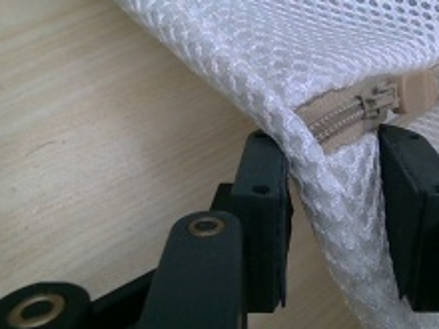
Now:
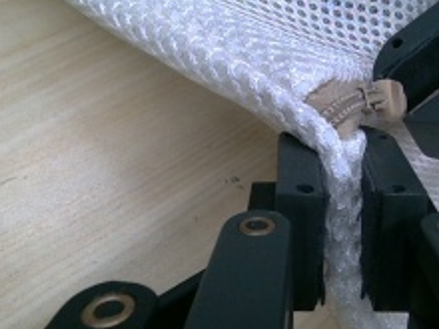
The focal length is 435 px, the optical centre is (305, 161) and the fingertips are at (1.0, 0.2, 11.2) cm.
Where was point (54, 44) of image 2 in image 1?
[94, 13]
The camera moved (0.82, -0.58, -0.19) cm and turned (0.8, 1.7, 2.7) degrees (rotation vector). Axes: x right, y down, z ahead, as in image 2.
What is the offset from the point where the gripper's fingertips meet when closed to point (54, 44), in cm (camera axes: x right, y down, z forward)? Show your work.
Same point in image 1: (94, 13)
Lens distortion: small
Without the rotation = (94, 13) rotated by (-0.8, -1.7, -2.7) degrees = (72, 28)
Disparity in x = 72 − 54 = 18 px
Pixels from centre = 72 − 305 = -233 px
Depth = (focal length × move right − pixels from centre × move ahead) / disparity = (435 × 0.82 − (-233) × (-0.19)) / 18 = (356.7 − 44.27) / 18 = 312.43 / 18 = 17.4 cm
Right of the camera = (x − centre x) × depth / focal length = (54 − 305) × 17.4 / 435 = -10.0 cm
Down from the camera = (y − centre y) × depth / focal length = (44 − 161) × 17.4 / 435 = -4.7 cm
From the fingertips = (right, down, depth) − fingertips = (-10.0, -4.7, 17.4) − (1.0, 0.2, 11.2) = (-11.0, -4.9, 6.2) cm
Between the fingers? no
